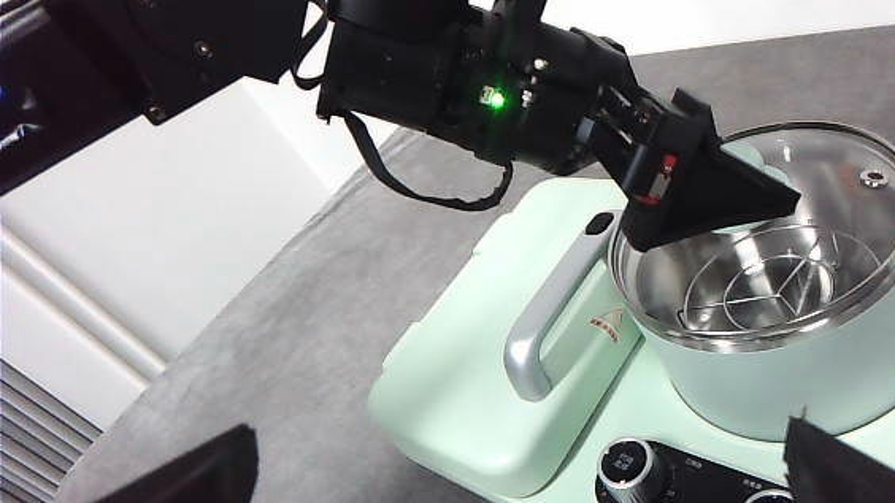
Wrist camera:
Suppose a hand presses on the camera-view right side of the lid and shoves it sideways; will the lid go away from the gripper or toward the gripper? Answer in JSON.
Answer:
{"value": "toward the gripper"}
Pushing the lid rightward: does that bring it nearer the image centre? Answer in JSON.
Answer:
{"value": "no"}
